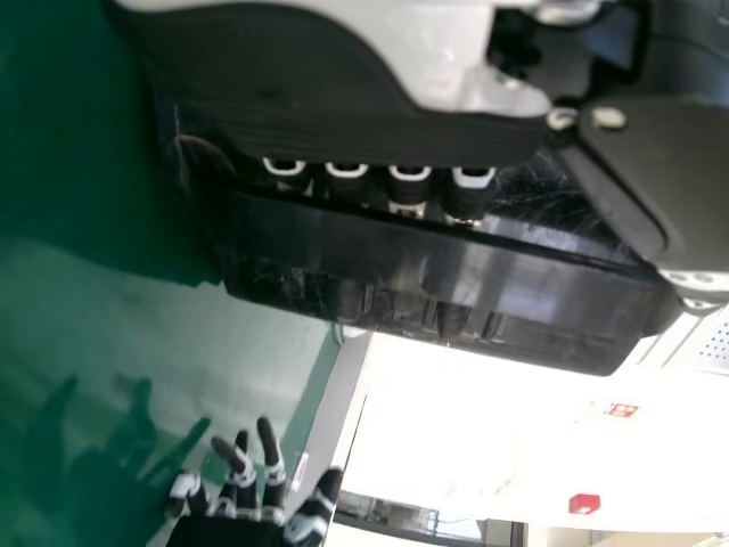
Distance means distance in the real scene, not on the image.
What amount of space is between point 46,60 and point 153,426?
0.619 ft

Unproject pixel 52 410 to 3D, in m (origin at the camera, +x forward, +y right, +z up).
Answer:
(0.139, -0.123, -0.057)

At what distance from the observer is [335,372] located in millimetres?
732

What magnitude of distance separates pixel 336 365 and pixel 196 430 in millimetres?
471

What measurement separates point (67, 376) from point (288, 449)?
434 mm

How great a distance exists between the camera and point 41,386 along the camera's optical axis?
0.132 meters

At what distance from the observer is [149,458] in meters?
0.217

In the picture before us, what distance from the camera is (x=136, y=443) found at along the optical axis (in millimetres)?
202

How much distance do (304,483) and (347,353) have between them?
23.1 cm

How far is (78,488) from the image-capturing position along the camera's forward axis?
157 millimetres

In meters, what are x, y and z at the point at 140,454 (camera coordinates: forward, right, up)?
(0.207, -0.125, -0.103)

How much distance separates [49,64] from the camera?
10.9 cm

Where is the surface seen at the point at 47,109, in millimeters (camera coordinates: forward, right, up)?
(114, -104, 49)

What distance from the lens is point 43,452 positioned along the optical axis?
135mm

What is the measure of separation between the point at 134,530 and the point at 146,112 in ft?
0.738

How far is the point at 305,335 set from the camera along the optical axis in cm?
50.2

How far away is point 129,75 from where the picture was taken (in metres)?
0.148
